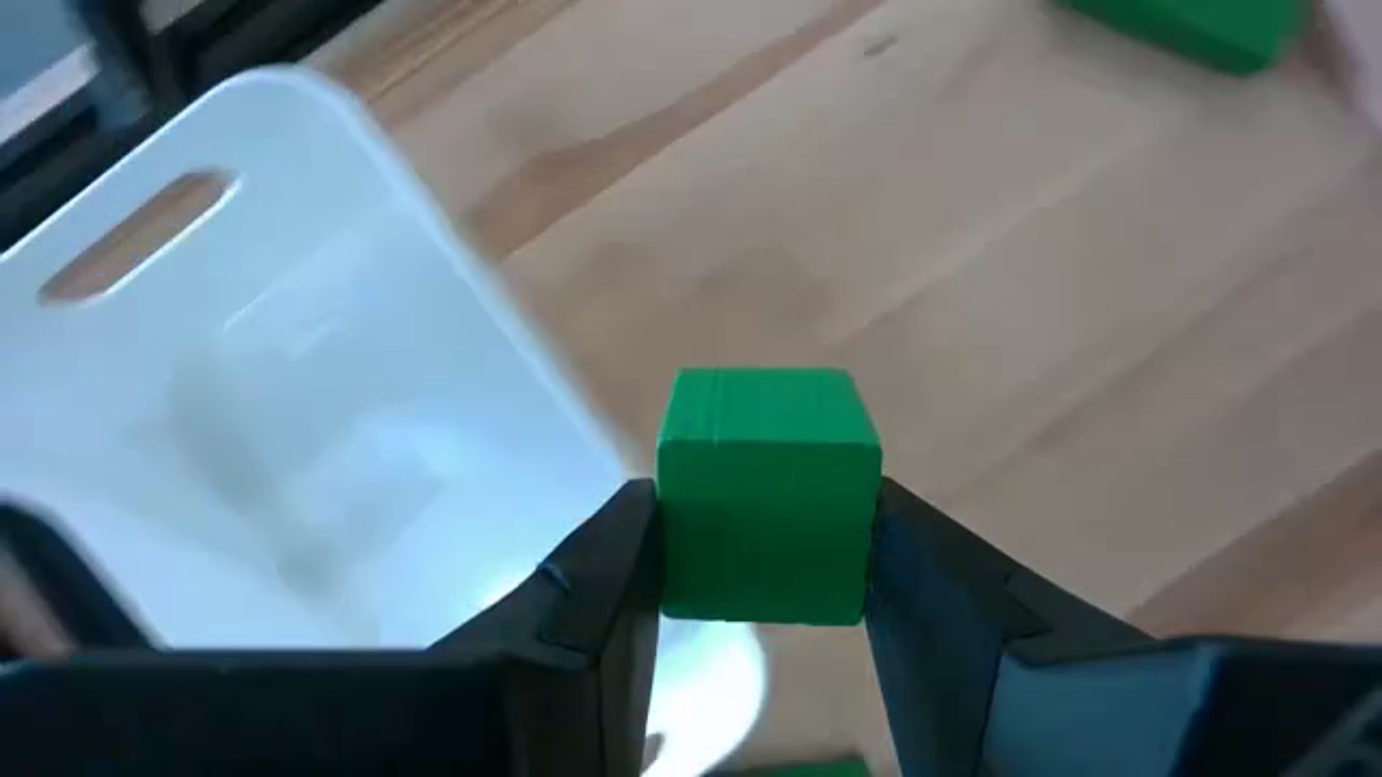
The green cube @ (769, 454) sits 91 millimetres from the camera.
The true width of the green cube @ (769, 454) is 29 millimetres.
